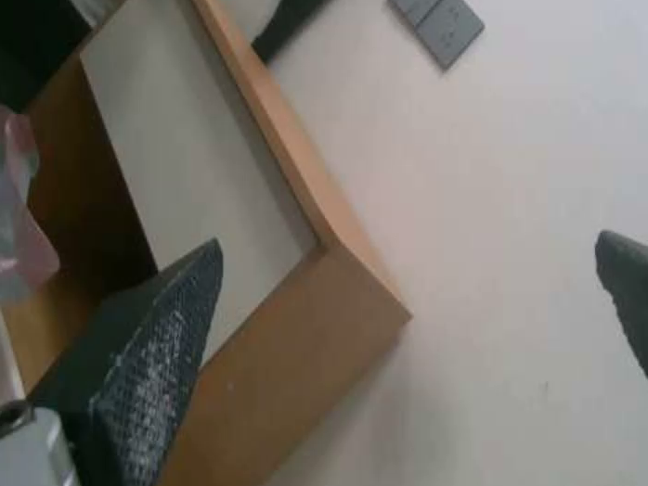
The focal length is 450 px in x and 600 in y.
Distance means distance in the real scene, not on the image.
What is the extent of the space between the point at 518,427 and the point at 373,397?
0.215m

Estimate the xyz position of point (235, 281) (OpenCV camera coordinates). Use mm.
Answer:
(-84, 28, 441)

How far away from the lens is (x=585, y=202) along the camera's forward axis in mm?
626

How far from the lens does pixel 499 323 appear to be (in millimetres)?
642

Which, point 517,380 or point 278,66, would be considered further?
point 278,66

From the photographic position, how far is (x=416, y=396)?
668 millimetres

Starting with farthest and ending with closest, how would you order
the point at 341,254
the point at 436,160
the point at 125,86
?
the point at 436,160, the point at 125,86, the point at 341,254

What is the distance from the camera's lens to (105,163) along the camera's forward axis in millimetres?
731

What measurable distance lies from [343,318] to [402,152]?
1.040 feet

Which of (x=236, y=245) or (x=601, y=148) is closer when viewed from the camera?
(x=236, y=245)

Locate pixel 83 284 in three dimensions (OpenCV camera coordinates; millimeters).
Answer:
(-375, 49, 740)

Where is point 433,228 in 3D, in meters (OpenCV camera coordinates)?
(0.176, -0.017, 0.710)

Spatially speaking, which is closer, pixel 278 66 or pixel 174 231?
pixel 174 231

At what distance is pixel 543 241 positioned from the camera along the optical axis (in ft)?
2.100

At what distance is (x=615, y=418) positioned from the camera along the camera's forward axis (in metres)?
0.558

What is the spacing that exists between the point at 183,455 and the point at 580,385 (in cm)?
51.0

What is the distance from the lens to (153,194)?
0.506 m

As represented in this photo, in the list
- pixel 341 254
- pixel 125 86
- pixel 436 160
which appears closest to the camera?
pixel 341 254

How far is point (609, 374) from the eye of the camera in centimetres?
57.1

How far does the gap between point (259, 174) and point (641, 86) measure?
22.93 inches

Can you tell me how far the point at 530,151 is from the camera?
674 millimetres

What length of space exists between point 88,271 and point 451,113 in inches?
24.80

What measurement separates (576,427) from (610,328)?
11.2 cm
